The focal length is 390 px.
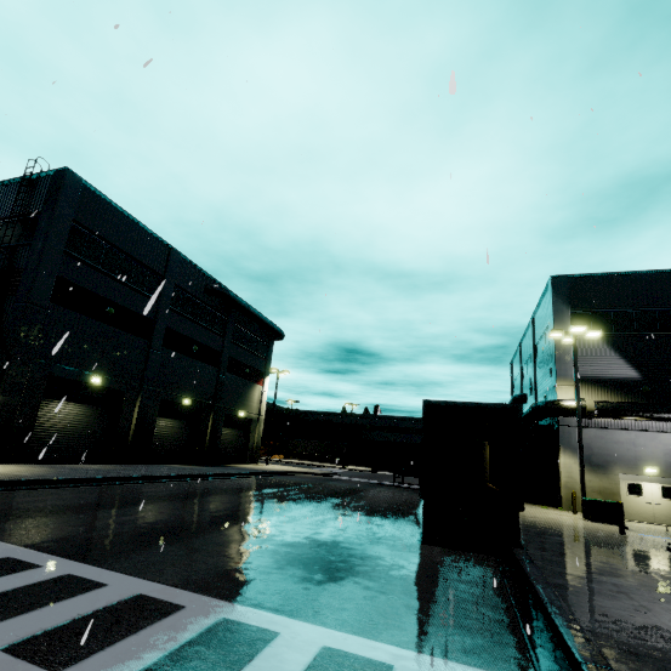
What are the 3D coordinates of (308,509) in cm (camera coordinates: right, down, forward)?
(-108, 683, 1478)

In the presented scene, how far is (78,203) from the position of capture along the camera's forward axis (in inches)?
822

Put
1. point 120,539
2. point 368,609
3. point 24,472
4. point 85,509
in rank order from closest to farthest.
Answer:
point 368,609 < point 120,539 < point 85,509 < point 24,472

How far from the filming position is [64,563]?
6094 millimetres

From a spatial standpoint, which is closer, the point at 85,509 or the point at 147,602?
the point at 147,602

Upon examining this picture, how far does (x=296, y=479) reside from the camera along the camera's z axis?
28.1 m

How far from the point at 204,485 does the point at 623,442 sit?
937 inches

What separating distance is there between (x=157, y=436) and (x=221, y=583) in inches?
907

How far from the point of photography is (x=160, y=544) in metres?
7.82

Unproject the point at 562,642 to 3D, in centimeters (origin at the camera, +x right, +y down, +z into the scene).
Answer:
(285, 390, 481)

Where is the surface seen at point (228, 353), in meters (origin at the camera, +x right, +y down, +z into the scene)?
(-9.51, 1.74, 33.83)

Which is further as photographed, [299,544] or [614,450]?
[614,450]

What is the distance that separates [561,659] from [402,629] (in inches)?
74.5

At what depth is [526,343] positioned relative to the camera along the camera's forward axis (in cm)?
3869

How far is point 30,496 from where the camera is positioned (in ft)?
37.2

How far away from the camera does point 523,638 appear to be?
5184 millimetres

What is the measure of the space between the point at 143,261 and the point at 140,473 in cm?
1368

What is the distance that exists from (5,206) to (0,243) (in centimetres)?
224

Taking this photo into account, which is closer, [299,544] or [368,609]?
[368,609]

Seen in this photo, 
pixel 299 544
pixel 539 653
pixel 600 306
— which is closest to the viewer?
pixel 539 653

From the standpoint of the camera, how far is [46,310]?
19014 mm

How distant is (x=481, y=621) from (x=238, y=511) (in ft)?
29.6

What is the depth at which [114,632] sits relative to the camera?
414 centimetres
